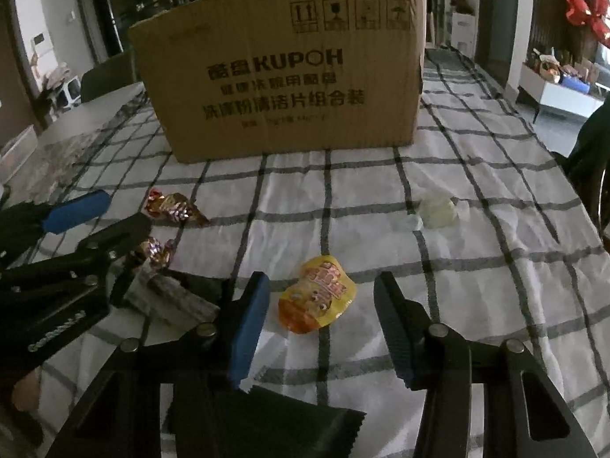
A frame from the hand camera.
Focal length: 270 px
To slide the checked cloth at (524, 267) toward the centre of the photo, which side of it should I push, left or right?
Right.
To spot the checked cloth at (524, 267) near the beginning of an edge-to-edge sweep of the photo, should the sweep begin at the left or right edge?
Right.
